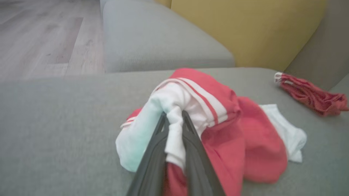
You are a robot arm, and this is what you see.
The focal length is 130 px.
farther target (the surface at (264, 160), the surface at (67, 46)): surface at (67, 46)
estimated depth of the grey sofa cushion located at (54, 131) (inches): 6.5
est. distance the surface at (67, 46) to the grey sofa cushion located at (54, 131) (inches): 49.8
depth offset the surface at (316, 98) relative to the surface at (36, 82) (inches): 2.4
camera range to the surface at (71, 28) (inches): 52.9
